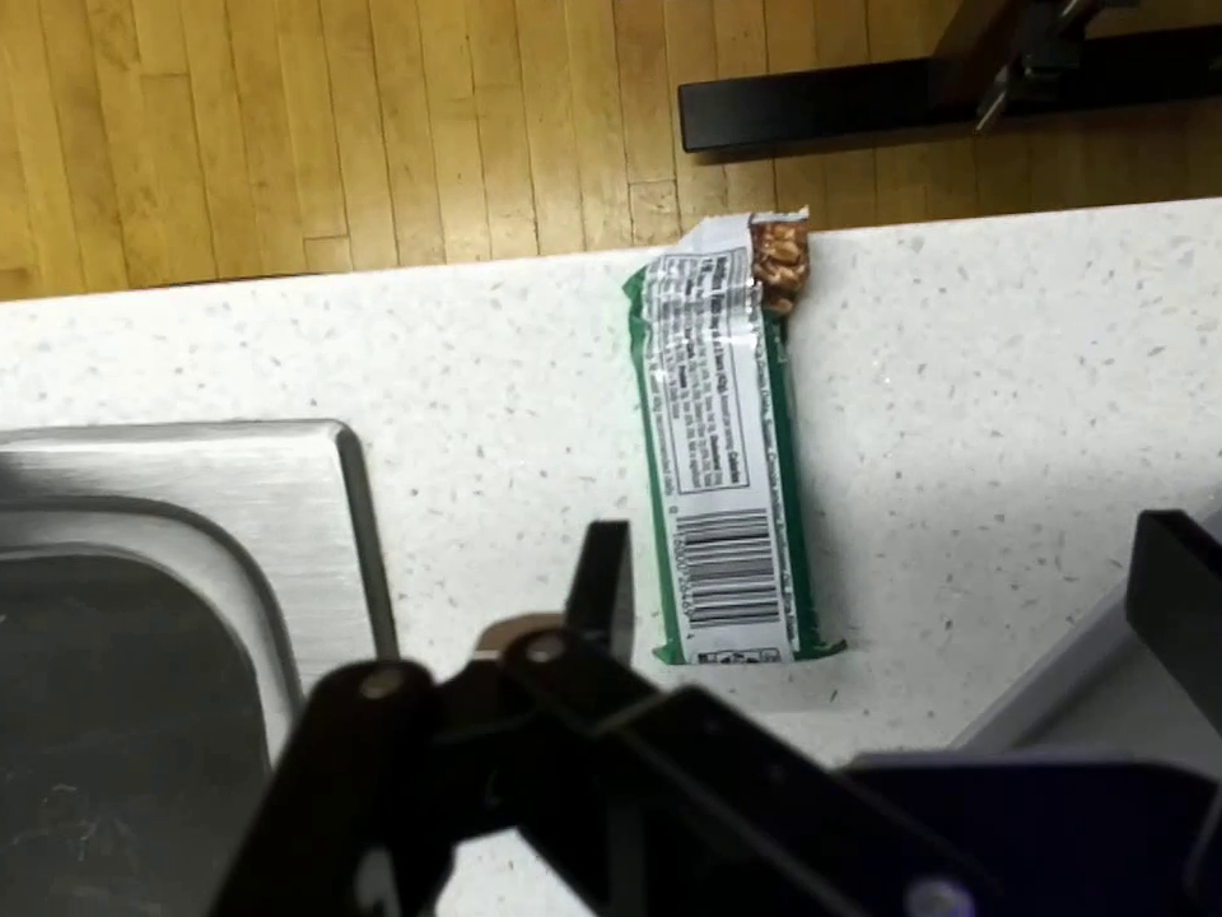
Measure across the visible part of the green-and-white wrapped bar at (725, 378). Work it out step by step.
Actual size ≈ 12.3 cm
Opposite edges: (711, 218), (751, 664)
Size in the image = √((751 - 711)² + (664 - 218)²) = 448 px
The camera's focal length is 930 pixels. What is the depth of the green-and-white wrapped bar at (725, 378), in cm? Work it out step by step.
Distance from the camera = focal length · actual size / size in the image = 930 · 12.3 / 448 = 25.5 cm
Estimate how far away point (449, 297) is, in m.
0.27
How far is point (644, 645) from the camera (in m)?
0.28
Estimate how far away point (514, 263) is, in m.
0.27
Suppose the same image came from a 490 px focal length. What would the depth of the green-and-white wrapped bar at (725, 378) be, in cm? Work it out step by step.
Distance from the camera = focal length · actual size / size in the image = 490 · 12.3 / 448 = 13.5 cm
